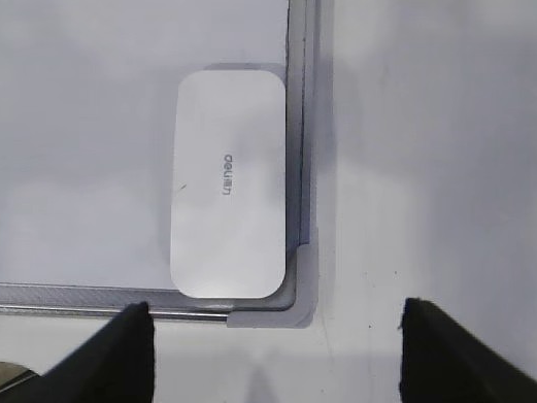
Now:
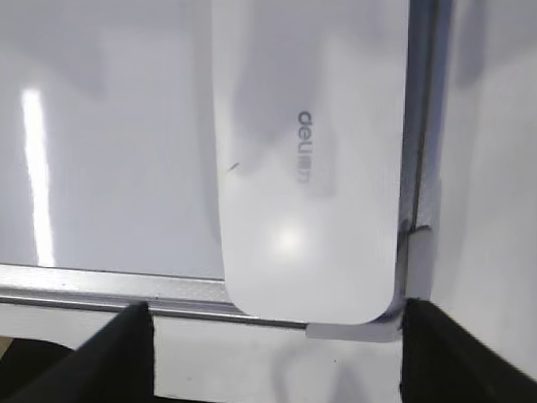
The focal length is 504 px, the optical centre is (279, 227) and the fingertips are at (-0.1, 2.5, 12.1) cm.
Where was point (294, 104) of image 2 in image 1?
[220, 150]
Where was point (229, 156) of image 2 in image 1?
[180, 180]
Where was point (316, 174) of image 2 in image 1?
[235, 190]
